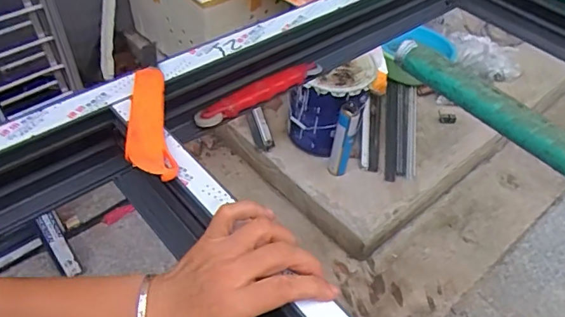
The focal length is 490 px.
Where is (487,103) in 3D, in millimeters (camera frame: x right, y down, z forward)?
(289, -78, 699)

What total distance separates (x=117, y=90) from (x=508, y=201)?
5.822 feet

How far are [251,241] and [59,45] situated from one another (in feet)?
6.395

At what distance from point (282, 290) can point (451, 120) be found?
1.820 meters

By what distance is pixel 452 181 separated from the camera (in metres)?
1.919

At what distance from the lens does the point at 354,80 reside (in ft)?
5.468

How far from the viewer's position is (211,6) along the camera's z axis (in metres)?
1.804

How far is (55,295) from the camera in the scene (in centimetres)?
37.7

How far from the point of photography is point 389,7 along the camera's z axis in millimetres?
752

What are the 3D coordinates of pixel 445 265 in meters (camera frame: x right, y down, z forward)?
(0.568, 0.372, 1.720)

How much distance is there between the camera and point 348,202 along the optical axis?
1.731 m

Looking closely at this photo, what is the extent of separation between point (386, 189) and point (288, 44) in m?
1.187

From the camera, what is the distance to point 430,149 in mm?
1828

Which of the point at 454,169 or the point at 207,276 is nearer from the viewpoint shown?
the point at 207,276

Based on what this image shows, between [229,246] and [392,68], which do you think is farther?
[392,68]

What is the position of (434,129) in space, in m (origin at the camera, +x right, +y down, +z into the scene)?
(0.613, -0.116, 1.995)

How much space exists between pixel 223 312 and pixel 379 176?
1473 millimetres

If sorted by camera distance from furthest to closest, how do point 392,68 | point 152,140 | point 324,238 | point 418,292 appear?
point 392,68
point 324,238
point 418,292
point 152,140

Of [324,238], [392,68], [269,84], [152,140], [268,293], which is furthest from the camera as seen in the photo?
[392,68]

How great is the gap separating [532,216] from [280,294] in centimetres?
180.9

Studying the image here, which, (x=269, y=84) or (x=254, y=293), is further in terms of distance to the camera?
(x=269, y=84)

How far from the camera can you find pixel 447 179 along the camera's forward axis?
1.874 metres

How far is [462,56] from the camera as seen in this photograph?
2142 millimetres
